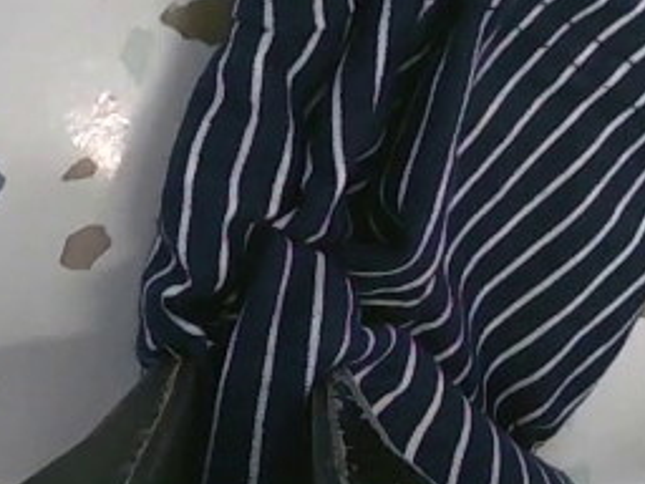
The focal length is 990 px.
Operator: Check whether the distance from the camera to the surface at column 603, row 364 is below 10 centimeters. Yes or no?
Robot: no
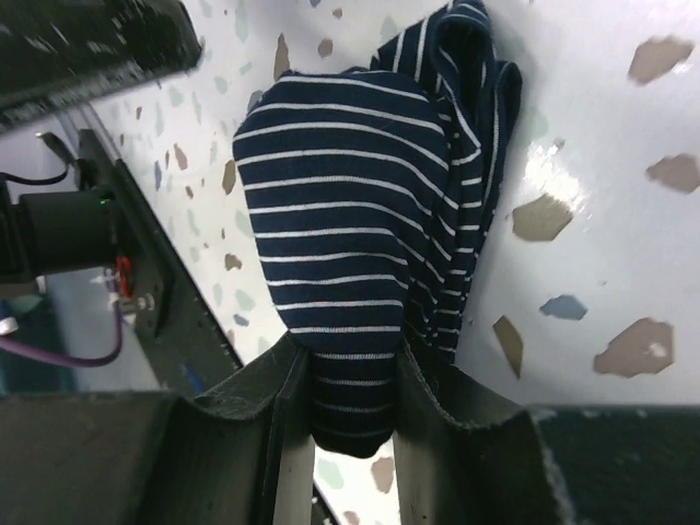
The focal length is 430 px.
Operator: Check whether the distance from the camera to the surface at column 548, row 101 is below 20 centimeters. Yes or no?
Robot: yes
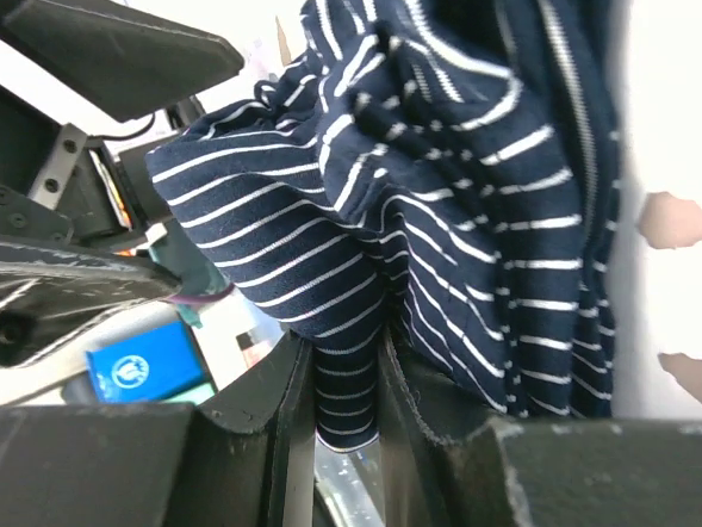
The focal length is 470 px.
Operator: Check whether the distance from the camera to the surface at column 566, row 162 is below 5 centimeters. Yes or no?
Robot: no
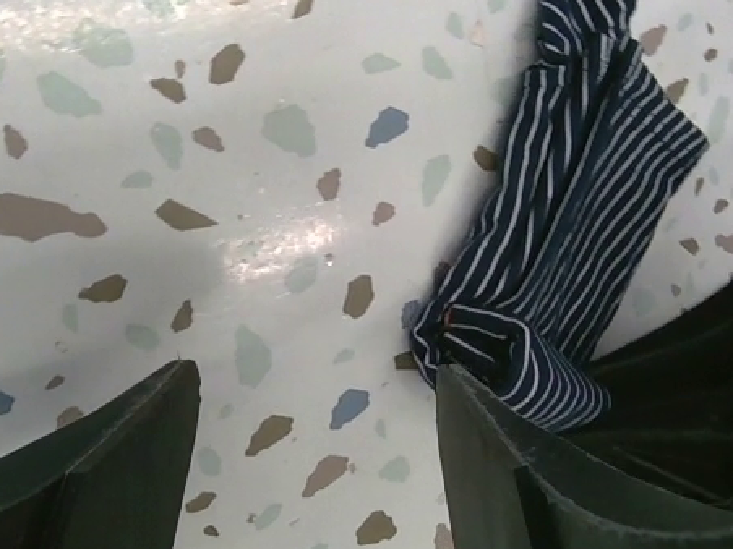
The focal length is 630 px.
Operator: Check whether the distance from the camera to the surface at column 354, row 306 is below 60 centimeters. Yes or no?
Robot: yes
